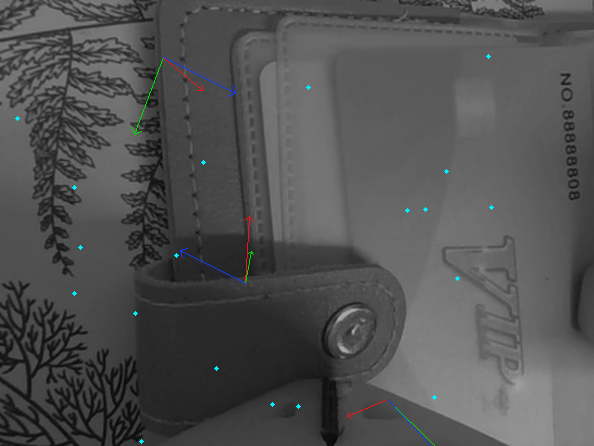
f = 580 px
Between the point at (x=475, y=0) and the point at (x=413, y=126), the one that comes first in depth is the point at (x=413, y=126).
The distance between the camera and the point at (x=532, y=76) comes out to 0.106 meters.
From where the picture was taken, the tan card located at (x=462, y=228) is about 0.102 meters away.
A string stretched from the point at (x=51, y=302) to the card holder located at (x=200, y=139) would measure 0.032 meters.
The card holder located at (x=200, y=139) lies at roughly 0.088 meters from the camera.
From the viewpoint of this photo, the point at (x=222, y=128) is 0.089 meters away.
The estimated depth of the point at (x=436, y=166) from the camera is 0.100 meters.
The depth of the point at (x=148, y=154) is 0.092 meters.
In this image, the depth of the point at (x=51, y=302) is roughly 0.086 meters.
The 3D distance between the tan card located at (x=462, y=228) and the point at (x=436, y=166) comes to 0.012 meters.
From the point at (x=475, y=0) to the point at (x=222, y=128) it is 0.066 meters.
